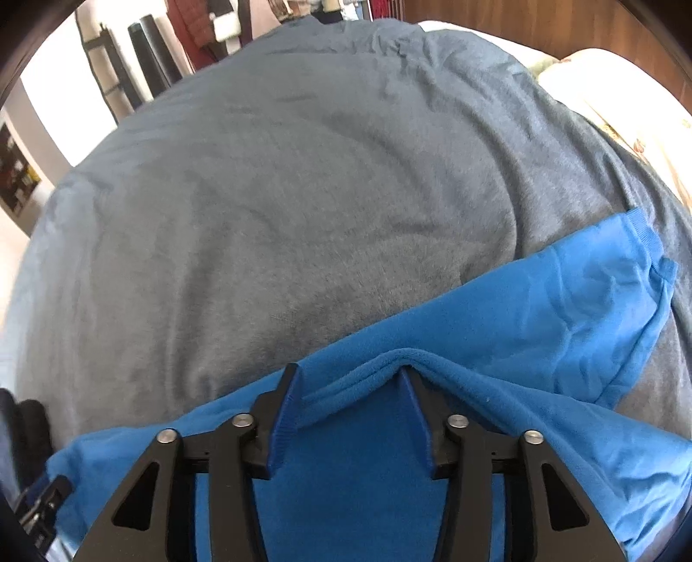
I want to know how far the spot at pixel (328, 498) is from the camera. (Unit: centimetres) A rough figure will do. 10 centimetres
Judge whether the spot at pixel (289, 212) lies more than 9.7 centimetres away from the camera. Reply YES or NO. YES
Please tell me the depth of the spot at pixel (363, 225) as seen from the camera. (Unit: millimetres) 180 millimetres
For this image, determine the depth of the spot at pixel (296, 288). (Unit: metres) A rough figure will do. 0.16 metres
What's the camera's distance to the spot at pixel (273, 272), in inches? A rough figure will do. 7 inches
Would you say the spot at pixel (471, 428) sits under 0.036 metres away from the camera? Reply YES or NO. NO
